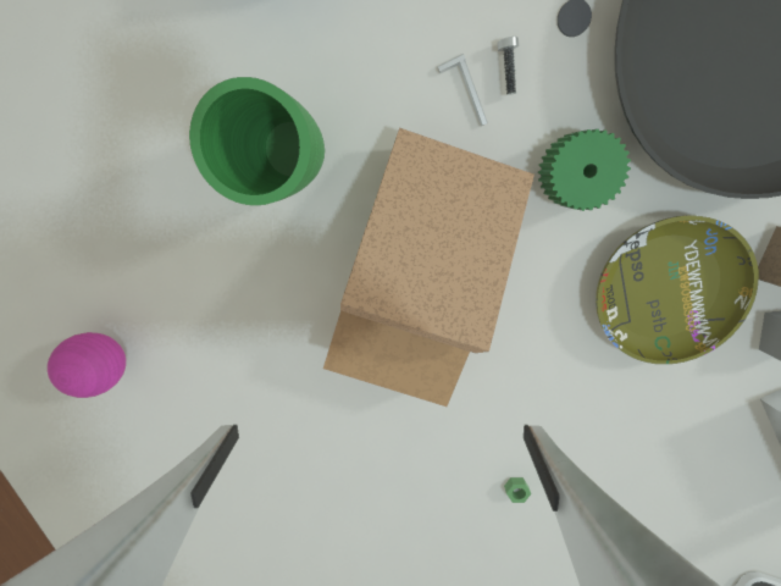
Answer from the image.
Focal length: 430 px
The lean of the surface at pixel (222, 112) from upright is 2 degrees.
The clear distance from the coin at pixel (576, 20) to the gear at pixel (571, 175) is 2.0 inches.
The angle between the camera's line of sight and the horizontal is 73 degrees.
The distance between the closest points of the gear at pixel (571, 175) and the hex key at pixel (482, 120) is 1.5 inches.
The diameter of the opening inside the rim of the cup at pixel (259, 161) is 1.8 inches.
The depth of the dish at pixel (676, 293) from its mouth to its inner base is 0.5 inches.
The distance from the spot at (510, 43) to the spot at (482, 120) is 1.6 inches.
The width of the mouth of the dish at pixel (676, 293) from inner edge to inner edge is 3.5 inches.
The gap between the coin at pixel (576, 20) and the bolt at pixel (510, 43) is 0.9 inches.
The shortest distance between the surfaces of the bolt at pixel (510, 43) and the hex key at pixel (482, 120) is 0.6 inches.
